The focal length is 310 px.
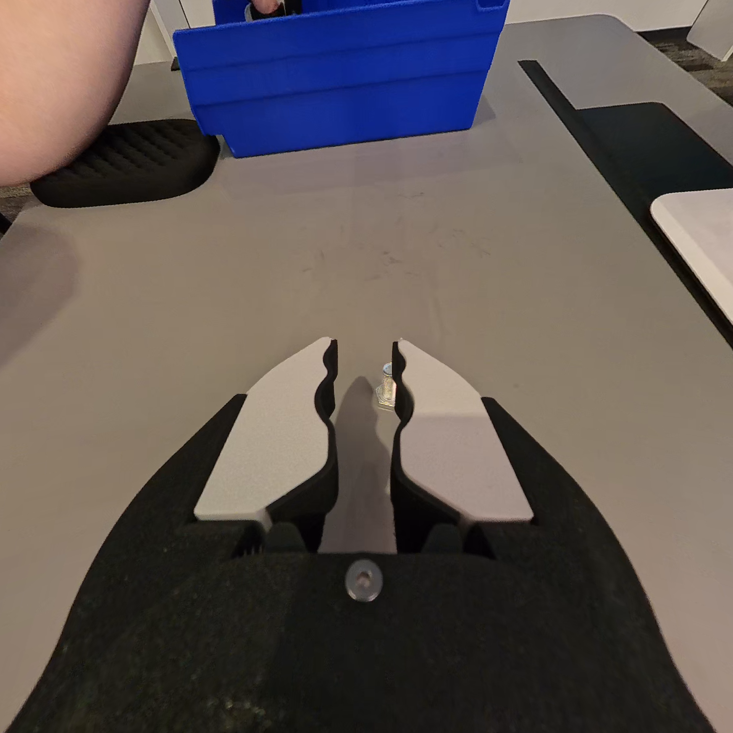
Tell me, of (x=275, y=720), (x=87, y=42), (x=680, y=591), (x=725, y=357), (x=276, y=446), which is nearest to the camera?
(x=275, y=720)

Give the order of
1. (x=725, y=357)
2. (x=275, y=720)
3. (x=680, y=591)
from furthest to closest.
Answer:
(x=725, y=357) > (x=680, y=591) > (x=275, y=720)

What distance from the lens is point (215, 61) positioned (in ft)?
0.86

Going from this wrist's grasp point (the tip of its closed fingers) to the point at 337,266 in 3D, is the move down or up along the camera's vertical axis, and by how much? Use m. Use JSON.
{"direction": "up", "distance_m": 0.072}

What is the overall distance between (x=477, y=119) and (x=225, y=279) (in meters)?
0.33

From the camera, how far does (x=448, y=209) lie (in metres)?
0.28

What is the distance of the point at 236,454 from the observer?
7.4 cm

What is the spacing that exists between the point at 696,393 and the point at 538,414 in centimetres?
9.7

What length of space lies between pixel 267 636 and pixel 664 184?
1.386 feet

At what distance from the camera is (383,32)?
0.844 ft

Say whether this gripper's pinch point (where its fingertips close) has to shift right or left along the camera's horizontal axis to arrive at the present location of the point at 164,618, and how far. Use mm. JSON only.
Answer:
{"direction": "left", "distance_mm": 28}

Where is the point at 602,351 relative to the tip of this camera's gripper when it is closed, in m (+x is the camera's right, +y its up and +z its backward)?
(0.157, 0.000, -0.061)

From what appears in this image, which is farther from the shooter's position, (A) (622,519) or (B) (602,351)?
(B) (602,351)

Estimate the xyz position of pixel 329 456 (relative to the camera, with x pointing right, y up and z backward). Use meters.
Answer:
(-0.009, -0.022, -0.074)

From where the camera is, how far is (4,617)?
15.2 centimetres

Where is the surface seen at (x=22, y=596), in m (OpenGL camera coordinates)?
(-0.174, -0.116, -0.155)

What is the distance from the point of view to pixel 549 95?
1.199 feet

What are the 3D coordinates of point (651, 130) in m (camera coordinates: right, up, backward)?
(0.297, 0.246, -0.320)

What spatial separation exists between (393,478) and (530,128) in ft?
1.39

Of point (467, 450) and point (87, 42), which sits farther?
point (87, 42)

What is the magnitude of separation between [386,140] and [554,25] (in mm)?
392

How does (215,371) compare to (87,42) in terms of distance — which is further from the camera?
(87,42)

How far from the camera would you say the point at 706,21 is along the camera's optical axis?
203.5cm

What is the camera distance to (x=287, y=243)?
0.884ft

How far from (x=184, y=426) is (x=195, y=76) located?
30.3 centimetres

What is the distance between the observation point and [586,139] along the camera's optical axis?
0.32 metres

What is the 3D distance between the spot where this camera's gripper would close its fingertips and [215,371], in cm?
12.5
